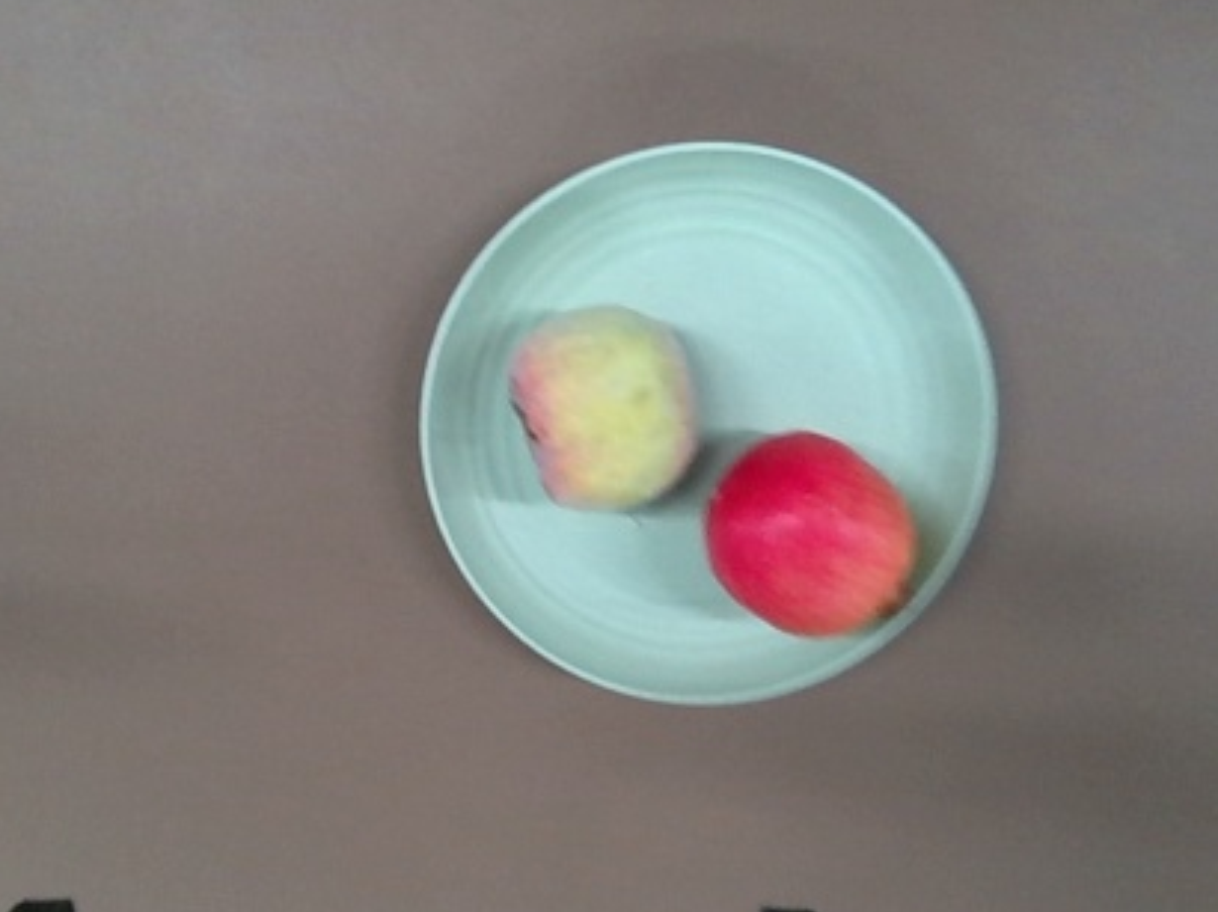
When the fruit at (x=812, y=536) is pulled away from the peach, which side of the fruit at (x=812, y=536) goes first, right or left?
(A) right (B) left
(A) right
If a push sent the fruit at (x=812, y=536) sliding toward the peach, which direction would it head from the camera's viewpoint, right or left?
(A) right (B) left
(B) left
